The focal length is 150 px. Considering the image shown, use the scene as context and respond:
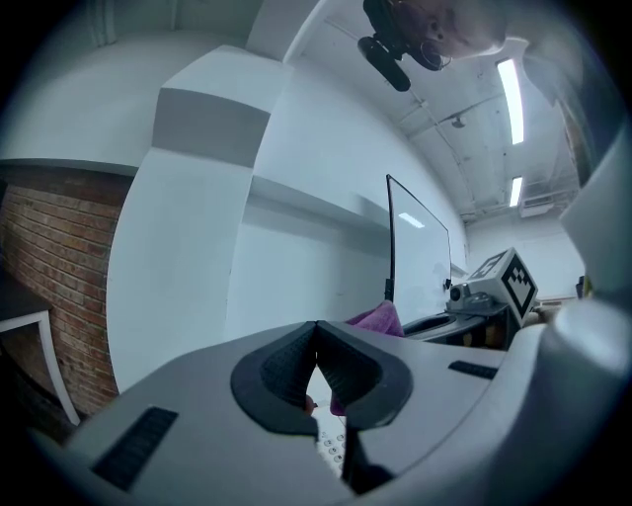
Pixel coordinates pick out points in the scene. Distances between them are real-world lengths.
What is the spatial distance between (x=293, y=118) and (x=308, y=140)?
17.4 centimetres

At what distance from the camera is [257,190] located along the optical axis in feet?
1.994

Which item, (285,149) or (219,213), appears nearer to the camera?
(219,213)

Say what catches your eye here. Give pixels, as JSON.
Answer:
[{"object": "cloth", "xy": [377, 319]}]

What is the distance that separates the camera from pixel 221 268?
0.401m

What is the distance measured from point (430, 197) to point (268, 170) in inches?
80.75

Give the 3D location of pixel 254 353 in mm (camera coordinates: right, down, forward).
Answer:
(-30, 52, 63)

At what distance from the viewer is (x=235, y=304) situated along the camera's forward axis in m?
0.560

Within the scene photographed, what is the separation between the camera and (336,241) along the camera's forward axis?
0.853 meters

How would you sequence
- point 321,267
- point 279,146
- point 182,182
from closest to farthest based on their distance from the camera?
point 182,182
point 279,146
point 321,267

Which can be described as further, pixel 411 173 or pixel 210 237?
pixel 411 173

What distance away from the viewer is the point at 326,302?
2.550 ft

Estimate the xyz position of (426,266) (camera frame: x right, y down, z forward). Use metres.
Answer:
(0.735, 0.111, 0.835)

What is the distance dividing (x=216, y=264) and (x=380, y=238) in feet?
3.444

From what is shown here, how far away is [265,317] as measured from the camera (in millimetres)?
613

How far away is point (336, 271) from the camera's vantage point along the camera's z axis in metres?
0.830

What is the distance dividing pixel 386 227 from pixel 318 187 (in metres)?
0.534

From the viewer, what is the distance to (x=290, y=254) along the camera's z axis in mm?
708
